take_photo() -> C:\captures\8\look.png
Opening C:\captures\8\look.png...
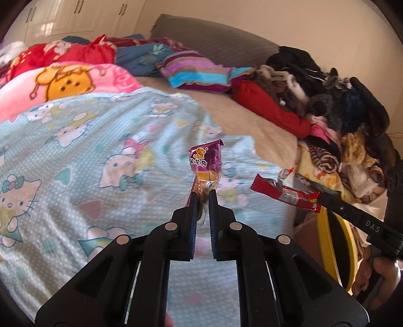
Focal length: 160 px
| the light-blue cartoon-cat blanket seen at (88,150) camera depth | 0.198 metres |
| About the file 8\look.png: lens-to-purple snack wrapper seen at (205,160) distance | 0.136 metres |
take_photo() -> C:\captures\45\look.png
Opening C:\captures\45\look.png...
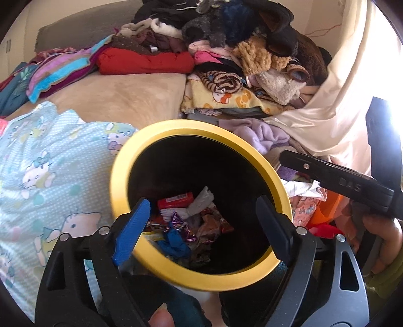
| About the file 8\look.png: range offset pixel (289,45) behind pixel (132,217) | 0.921 metres |
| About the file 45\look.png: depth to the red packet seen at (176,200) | 0.380 metres |
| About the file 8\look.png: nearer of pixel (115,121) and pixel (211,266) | pixel (211,266) |
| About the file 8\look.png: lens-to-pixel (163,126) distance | 0.320 metres |
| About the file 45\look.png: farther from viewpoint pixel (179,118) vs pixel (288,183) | pixel (179,118) |
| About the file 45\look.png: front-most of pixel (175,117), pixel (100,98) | pixel (100,98) |
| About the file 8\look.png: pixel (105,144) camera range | 0.227 metres |
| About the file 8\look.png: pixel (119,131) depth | 0.261 metres |
